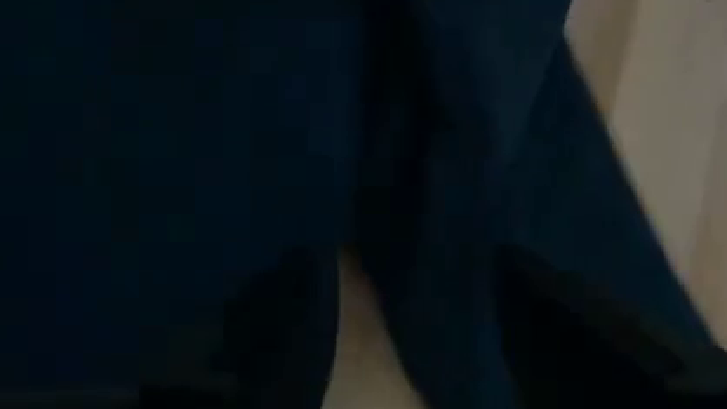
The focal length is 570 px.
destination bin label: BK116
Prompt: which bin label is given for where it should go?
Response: bin BK116

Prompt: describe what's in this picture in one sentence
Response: a dim, blurry close-up of dark navy cloth lying over a pale, wood-like surface, with dark gripper shapes near the bottom.

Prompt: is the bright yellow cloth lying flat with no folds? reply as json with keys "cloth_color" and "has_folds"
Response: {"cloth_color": "dark navy blue", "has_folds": true}

Prompt: How much distance lies between pixel (720, 79) and the garment @ (435, 295), point to point?
Response: 153 mm.

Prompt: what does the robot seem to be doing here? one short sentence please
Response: it seems to be handling or folding a piece of fabric.

